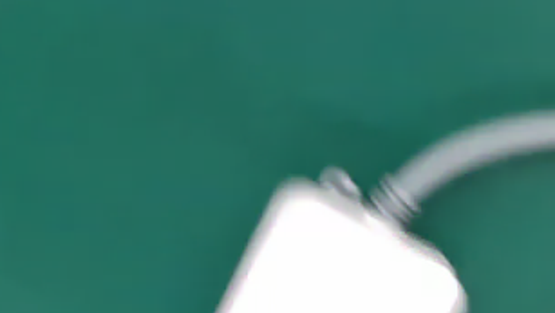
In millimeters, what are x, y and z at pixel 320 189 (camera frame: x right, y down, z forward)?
(17, 13, 324)

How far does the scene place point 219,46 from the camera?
1.073 feet

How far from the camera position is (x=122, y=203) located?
0.338 m

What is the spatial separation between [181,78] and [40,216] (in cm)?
8.5

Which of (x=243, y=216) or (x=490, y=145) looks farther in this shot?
(x=243, y=216)

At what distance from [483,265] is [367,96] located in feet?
0.260

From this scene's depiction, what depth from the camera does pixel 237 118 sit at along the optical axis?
33.0 centimetres

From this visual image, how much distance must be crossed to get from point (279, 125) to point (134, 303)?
97mm

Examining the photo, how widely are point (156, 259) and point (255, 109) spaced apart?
7.6 cm

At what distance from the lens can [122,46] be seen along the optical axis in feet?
1.083

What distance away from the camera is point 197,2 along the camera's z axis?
1.068 ft

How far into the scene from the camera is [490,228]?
0.327m

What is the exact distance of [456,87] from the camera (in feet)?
1.056

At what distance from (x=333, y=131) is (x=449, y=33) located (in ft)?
0.188

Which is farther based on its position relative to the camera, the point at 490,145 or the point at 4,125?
the point at 4,125

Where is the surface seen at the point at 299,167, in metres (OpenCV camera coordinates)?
(0.009, 0.004, 0.330)

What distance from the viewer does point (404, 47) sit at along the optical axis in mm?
322

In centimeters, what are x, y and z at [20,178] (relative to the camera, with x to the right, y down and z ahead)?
(-10.9, 0.9, 34.0)

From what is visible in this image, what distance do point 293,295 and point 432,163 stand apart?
2.88 inches

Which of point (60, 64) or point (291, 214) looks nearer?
point (291, 214)

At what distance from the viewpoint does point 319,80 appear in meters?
0.326
